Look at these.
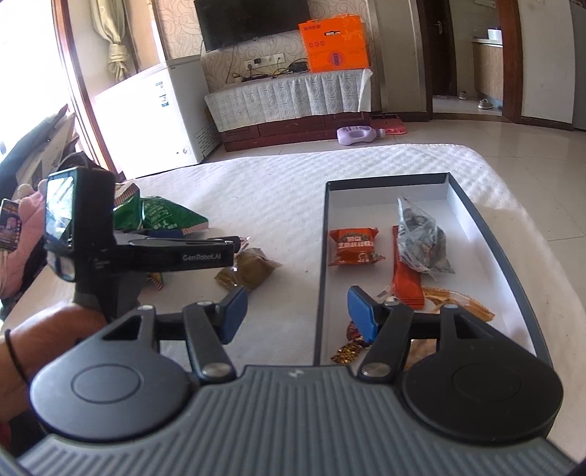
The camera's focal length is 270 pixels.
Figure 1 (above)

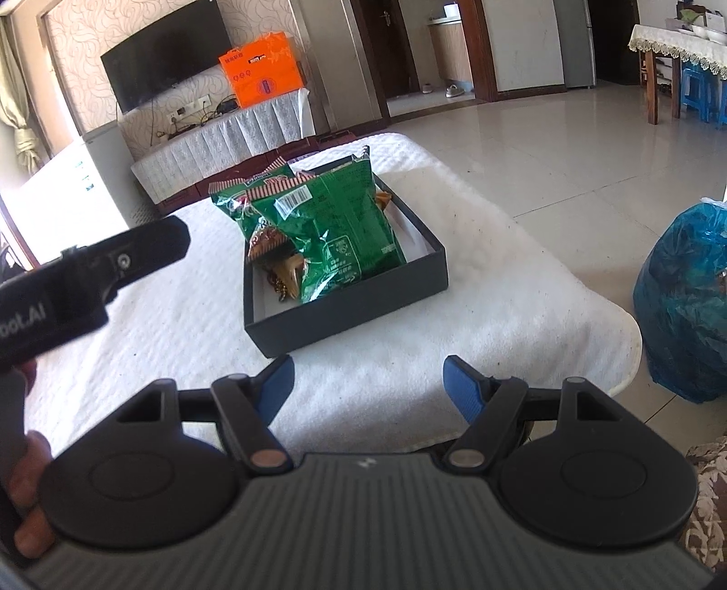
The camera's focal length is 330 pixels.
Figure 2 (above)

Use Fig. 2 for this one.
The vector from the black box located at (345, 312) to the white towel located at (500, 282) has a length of 0.123 meters.
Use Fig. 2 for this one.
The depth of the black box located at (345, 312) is 0.248 meters.
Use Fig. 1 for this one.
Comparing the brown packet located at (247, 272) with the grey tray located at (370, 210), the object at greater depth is the grey tray.
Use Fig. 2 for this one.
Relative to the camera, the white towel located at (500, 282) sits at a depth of 0.254 meters.
